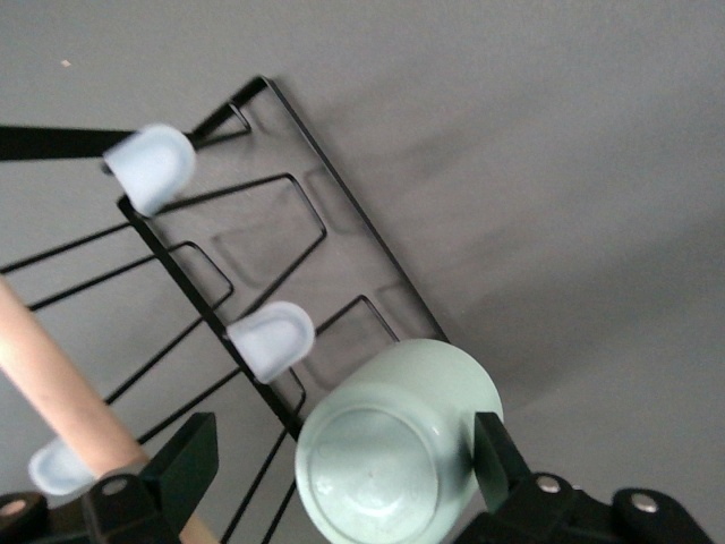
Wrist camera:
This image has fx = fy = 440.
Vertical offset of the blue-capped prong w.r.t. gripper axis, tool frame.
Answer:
4.3 cm up
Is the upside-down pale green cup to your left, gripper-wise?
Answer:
No
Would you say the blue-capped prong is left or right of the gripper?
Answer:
Left
